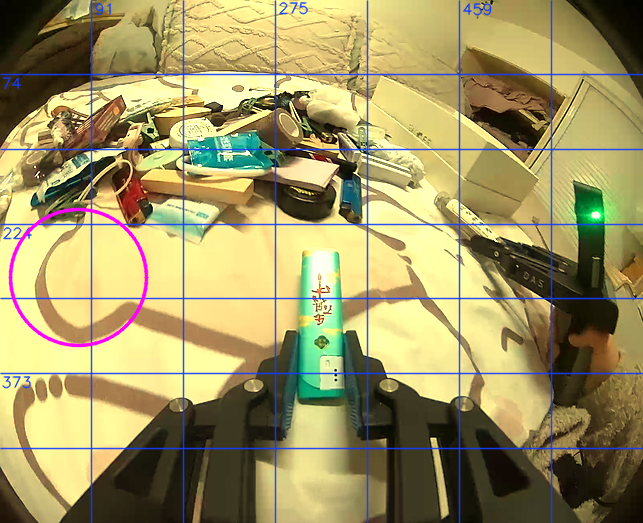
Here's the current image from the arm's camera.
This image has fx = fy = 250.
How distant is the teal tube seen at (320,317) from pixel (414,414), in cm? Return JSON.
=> {"estimate_cm": 6.4}
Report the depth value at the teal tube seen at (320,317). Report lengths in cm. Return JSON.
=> {"estimate_cm": 11.5}
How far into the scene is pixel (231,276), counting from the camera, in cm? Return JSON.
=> {"estimate_cm": 13.2}
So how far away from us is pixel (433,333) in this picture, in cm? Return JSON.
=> {"estimate_cm": 14.2}
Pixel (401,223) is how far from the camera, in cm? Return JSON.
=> {"estimate_cm": 21.9}
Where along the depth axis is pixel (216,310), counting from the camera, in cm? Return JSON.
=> {"estimate_cm": 11.6}
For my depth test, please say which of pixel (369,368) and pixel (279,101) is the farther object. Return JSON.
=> {"estimate": "pixel (279,101)"}
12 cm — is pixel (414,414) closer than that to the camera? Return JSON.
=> {"estimate": true}
